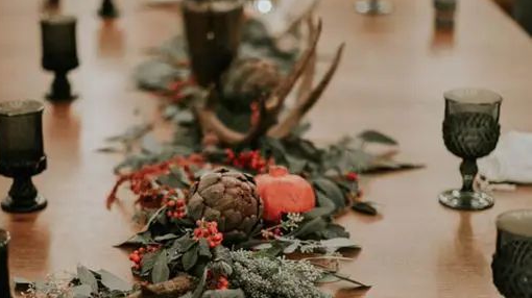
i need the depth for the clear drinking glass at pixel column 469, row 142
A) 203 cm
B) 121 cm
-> A)
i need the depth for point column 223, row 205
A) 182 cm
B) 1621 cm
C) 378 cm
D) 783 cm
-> A)
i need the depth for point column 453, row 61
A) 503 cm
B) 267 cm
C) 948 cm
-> B)
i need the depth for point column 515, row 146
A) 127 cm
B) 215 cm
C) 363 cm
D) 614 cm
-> B)
